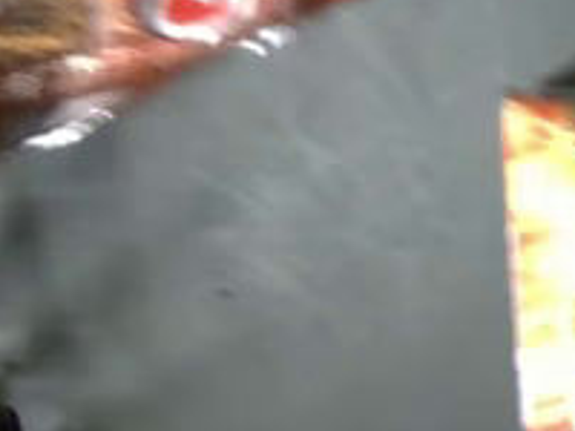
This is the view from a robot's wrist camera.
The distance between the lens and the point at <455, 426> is 231 mm.
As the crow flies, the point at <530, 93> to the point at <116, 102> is 98 mm.
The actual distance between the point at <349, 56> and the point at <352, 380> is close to 81 mm.
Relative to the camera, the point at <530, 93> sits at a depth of 203 mm.
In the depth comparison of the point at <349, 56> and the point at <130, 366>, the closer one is the point at <349, 56>.
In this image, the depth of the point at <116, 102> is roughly 231 mm.
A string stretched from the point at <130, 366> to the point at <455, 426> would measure 89 mm.
